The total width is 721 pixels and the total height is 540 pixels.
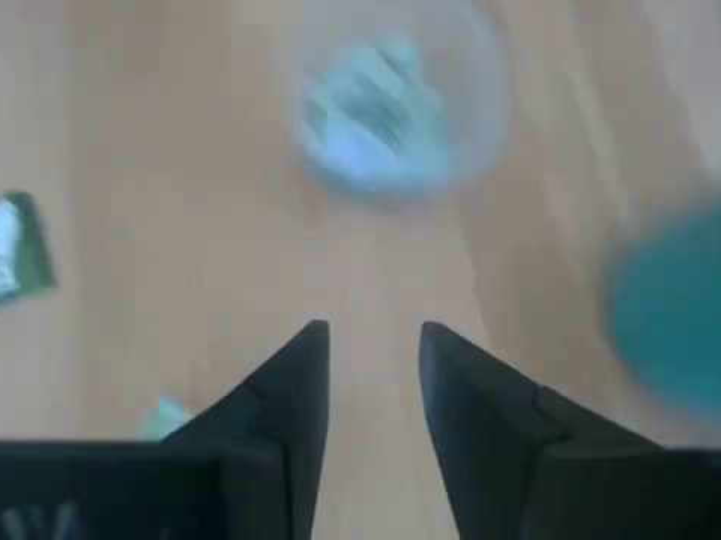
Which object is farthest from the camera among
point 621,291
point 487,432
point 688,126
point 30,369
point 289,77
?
point 688,126

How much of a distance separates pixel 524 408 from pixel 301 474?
0.032 metres

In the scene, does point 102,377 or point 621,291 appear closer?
point 102,377

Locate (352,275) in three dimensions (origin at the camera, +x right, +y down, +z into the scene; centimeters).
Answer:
(-0.4, 0.2, 23.2)

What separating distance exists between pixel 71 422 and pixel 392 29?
25.2cm

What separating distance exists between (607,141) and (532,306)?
103 mm

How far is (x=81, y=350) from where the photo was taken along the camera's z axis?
20.6cm

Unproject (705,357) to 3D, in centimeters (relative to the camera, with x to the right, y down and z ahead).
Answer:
(12.8, 3.3, 19.1)

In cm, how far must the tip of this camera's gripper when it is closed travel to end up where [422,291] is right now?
12.8

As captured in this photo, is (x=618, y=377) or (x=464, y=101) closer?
(x=618, y=377)

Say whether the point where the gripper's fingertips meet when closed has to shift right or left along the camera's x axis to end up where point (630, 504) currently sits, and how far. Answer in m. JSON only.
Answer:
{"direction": "right", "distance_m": 0.020}

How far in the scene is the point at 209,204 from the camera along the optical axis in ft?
0.755

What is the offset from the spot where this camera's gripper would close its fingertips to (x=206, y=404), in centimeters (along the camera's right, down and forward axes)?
(-7.0, 4.0, 9.8)

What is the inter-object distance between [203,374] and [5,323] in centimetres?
9.1

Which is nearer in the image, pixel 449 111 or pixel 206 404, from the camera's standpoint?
pixel 206 404

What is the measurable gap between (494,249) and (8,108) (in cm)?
25.0

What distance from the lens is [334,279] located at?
230 mm

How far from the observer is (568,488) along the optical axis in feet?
0.171

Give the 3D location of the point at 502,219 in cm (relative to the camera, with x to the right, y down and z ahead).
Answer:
(7.0, -2.5, 24.9)

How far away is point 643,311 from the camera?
21.4 cm

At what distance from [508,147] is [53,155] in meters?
0.228

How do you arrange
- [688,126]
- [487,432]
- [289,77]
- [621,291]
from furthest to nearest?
[688,126] > [289,77] > [621,291] > [487,432]

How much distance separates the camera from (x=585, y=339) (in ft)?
0.785

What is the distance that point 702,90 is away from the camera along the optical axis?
285mm

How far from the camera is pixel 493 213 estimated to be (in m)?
0.249

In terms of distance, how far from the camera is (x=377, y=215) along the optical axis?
24.1 cm

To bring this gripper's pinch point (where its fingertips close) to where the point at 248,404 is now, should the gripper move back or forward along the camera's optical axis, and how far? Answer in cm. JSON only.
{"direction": "back", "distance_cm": 4.3}
